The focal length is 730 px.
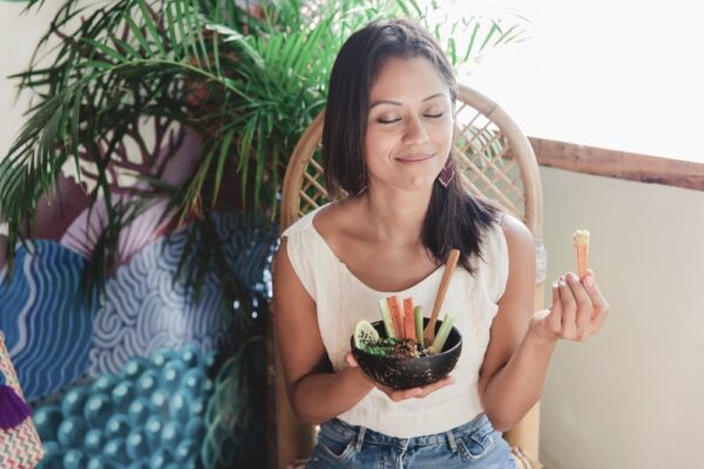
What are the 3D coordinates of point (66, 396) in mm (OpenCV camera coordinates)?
(-622, 354, 1587)

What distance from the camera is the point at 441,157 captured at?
3.59 feet

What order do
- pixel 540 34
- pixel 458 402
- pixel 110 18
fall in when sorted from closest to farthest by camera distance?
pixel 458 402, pixel 110 18, pixel 540 34

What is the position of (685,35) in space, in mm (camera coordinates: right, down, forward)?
(682, -407, 1490)

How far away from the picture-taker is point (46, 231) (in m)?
1.52

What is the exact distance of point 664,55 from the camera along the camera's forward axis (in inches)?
60.1

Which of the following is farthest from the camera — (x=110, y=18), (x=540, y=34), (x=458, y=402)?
(x=540, y=34)

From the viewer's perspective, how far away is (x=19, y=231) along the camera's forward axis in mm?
1432

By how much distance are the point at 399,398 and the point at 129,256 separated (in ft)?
3.03

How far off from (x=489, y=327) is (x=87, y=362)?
0.93 metres

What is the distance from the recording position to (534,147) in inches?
62.2

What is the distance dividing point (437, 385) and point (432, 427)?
0.26 meters

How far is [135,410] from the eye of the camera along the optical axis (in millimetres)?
1675

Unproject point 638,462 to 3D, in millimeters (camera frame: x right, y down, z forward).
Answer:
(591, 470, 1501)

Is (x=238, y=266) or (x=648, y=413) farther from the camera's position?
(x=238, y=266)

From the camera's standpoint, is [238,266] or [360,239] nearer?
[360,239]

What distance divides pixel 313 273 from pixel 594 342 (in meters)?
0.71

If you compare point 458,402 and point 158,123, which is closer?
point 458,402

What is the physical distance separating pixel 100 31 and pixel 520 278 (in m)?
0.91

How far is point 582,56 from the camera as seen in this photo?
168 cm

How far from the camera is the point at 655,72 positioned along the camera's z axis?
5.08 ft

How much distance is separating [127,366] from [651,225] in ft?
3.85

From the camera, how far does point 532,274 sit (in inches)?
47.6
